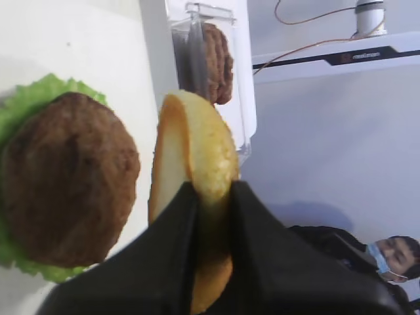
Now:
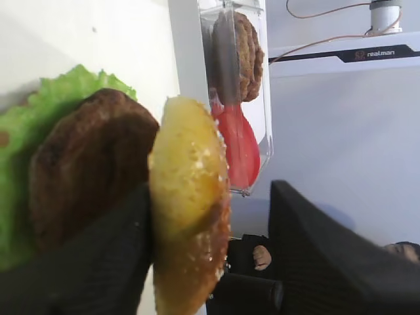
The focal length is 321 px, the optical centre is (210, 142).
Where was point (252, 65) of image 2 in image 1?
[222, 71]
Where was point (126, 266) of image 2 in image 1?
on the gripper
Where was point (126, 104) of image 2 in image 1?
[88, 105]
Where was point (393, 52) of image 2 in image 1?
[378, 54]
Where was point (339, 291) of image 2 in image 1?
on the gripper
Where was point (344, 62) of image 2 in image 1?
[331, 65]
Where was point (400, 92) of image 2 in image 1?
[392, 93]
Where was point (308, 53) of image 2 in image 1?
[296, 58]
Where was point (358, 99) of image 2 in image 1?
[351, 101]
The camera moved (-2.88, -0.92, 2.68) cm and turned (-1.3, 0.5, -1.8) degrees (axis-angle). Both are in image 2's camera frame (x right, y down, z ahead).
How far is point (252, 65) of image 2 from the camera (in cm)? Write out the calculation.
Match in image 1: (222, 71)
Lens distortion: small
With the camera's turn undone = (222, 71) rotated by (1.3, -0.5, 1.8) degrees = (222, 64)
Parallax in x = 222 - 252 = -30 px
Pixels from centre = 222 - 210 = 12 px
Depth = (focal length * move right - pixels from centre * move ahead) / parallax = (321 * (-2.88) - 12 * 2.68) / (-30) = (-924.48 - 32.16) / (-30) = -956.64 / (-30) = 31.9 cm
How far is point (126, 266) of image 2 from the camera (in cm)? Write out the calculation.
Match in image 1: it moves with the camera, so can't triangulate
Depth ~ 8.4 cm
